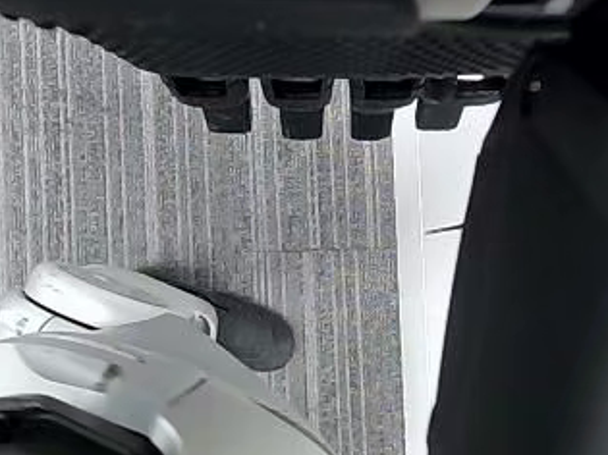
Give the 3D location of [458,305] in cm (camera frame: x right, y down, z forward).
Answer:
(1.8, 0.9, 6.7)

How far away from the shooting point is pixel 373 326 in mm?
651

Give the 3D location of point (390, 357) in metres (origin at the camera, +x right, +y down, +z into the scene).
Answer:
(0.100, 0.148, 0.652)

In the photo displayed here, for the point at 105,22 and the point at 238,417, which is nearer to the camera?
the point at 105,22

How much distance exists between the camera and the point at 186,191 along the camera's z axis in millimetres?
629

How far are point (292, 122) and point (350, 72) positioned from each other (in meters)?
0.057

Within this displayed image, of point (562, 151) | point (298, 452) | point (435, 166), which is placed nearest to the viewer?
point (562, 151)

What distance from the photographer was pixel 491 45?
6.2cm

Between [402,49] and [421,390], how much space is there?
1.939ft

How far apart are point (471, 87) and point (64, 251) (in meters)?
0.583

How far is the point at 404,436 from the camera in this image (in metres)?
0.650

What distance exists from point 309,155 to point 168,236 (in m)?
0.179

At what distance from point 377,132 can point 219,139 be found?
52.1 cm

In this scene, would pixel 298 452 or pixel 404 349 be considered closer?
pixel 298 452

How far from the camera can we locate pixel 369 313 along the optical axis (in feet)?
2.137

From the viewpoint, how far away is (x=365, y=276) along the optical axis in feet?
2.142

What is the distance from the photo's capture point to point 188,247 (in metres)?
0.626

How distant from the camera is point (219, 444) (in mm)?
105

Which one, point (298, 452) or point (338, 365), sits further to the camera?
point (338, 365)

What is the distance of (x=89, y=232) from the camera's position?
0.614m

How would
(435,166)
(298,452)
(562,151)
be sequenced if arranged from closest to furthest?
1. (562,151)
2. (298,452)
3. (435,166)

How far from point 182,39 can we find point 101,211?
0.584 metres

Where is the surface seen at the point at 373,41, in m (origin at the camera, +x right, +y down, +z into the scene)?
(0.008, -0.022, 0.068)
